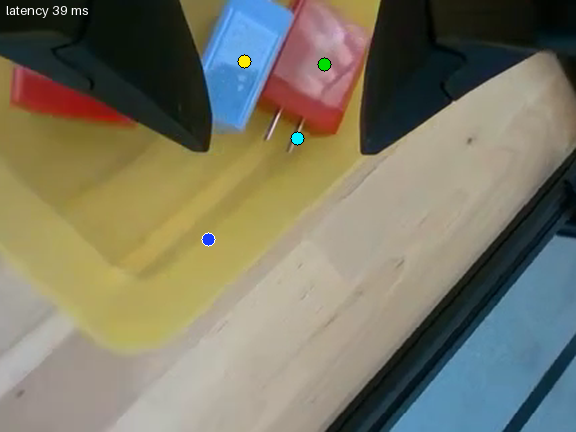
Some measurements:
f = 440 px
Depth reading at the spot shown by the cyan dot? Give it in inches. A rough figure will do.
9 inches

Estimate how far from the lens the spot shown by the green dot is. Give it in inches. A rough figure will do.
8 inches

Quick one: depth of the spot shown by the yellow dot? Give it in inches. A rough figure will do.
7 inches

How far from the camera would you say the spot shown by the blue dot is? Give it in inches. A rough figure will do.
9 inches

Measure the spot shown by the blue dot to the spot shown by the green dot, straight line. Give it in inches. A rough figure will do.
4 inches

